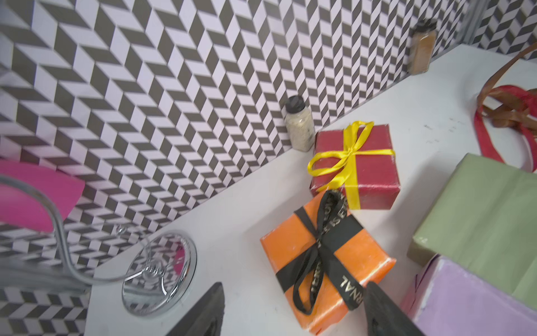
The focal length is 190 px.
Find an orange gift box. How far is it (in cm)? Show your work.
Location: (289, 242)
Edge pixels: (284, 292), (364, 229)
Size in the image = √((364 - 284)² + (292 - 229)²) = 102 px
True size ≈ 12.7 cm
Distance from the camera = focal length · true size / size in the image = 190 · 12.7 / 102 = 23.7 cm
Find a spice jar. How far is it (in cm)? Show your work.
Location: (299, 119)
Edge pixels: (286, 127), (312, 120)
Size in the image = √((312 - 286)² + (127 - 120)²) = 27 px
True size ≈ 6.4 cm
Distance from the camera = focal length · true size / size in the image = 190 · 6.4 / 27 = 45.0 cm
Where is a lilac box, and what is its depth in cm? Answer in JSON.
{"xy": [452, 303], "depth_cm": 19.0}
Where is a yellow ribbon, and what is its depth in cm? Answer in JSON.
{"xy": [347, 176], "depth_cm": 30.0}
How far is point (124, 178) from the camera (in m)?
0.371
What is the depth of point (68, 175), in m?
0.317
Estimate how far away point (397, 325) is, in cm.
6.3
